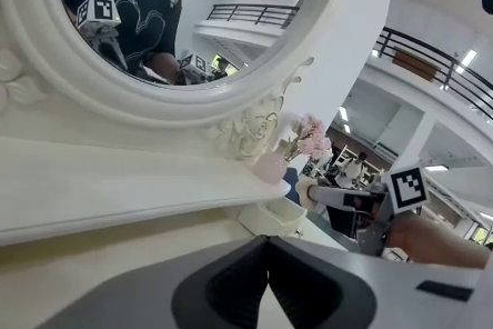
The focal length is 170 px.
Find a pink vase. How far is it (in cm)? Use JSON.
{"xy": [271, 167], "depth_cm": 39.5}
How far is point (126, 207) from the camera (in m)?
0.129
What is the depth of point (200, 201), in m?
0.206
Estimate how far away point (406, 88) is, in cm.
210.3
